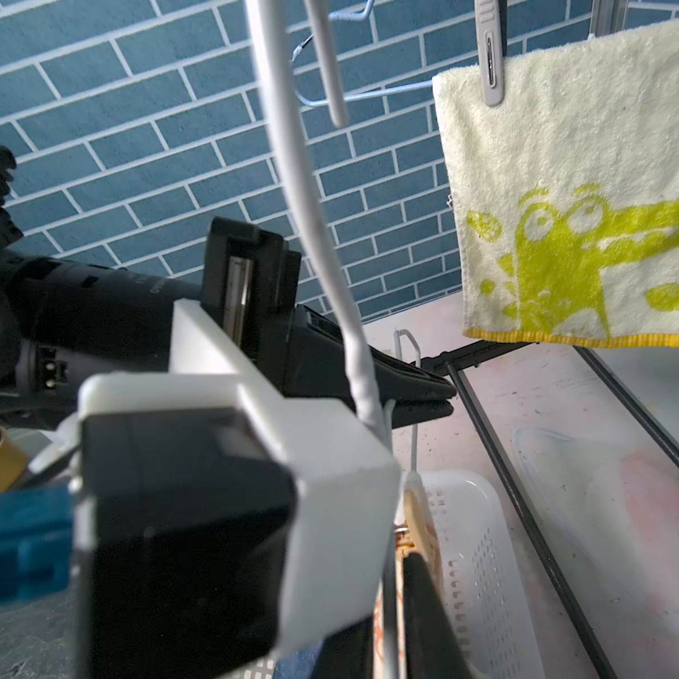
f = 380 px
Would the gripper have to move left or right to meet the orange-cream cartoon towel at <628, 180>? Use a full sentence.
Relative to my fingers, the orange-cream cartoon towel at <628, 180> is on my right.

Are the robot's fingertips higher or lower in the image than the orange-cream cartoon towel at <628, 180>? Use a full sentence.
The robot's fingertips are lower in the image.

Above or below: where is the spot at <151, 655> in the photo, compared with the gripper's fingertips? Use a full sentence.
In the photo, the spot at <151, 655> is below the gripper's fingertips.

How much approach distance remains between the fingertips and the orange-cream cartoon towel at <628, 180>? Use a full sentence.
The orange-cream cartoon towel at <628, 180> lies ahead of the gripper tips, along the gripper axis, by 9.2 in.

